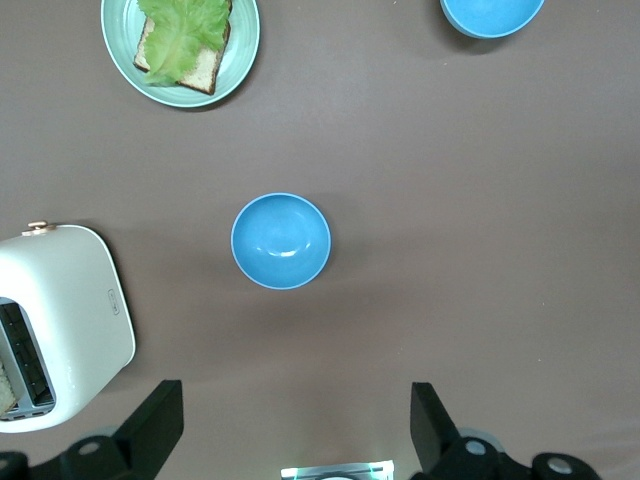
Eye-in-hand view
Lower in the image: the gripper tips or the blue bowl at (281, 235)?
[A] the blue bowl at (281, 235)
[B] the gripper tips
B
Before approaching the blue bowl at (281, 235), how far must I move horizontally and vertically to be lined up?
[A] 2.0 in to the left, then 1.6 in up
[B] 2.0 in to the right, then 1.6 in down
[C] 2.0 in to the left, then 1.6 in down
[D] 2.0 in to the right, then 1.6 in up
A
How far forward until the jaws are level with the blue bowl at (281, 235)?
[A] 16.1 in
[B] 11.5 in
A
